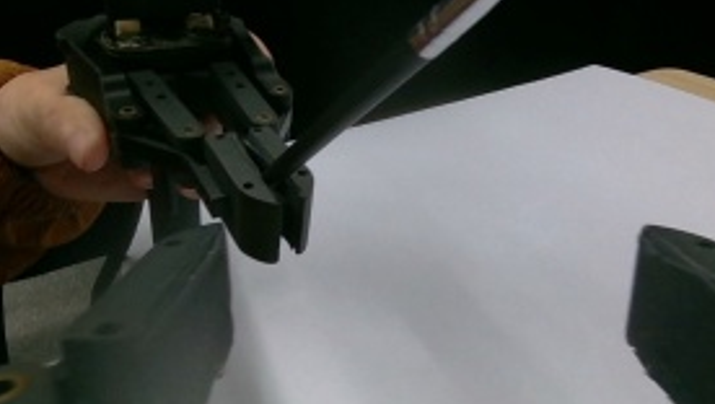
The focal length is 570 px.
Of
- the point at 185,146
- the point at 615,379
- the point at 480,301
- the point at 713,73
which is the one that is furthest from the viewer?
the point at 713,73

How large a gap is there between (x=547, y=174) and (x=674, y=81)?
0.963 feet

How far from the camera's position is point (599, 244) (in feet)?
1.077

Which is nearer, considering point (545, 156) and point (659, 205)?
point (659, 205)

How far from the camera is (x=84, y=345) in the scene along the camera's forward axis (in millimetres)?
66

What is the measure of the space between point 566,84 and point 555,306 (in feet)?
1.149

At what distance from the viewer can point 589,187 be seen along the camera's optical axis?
0.387m

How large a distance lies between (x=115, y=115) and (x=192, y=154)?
0.093 feet

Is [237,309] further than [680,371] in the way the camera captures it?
Yes

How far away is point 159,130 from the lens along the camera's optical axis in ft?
0.625

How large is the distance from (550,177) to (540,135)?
3.00 inches

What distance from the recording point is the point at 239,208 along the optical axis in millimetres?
161

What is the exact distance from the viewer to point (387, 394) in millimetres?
256

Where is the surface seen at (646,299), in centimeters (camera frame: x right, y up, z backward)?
(4.6, -1.5, -8.7)

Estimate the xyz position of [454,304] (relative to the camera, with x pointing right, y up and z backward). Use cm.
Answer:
(5.3, -5.6, -30.3)

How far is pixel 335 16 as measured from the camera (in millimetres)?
1105

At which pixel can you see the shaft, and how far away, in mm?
(415, 40), 107 mm

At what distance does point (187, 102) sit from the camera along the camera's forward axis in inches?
8.91
